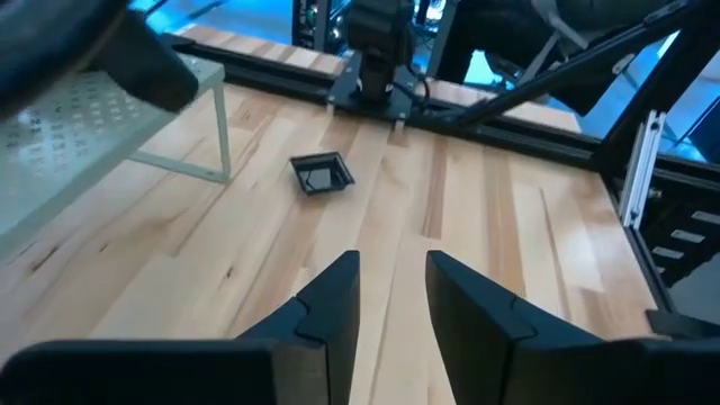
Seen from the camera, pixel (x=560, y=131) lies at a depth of 57.2cm.
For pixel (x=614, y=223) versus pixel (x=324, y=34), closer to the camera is pixel (x=614, y=223).
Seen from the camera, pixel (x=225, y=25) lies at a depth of 276.7cm.
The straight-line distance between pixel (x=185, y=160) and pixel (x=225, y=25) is 281.7cm.
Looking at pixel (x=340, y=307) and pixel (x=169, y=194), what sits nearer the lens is pixel (x=340, y=307).
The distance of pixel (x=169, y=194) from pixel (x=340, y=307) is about 37.8cm.
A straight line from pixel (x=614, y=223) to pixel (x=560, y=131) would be 17.8cm long.
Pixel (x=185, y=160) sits 43.0cm from the camera.
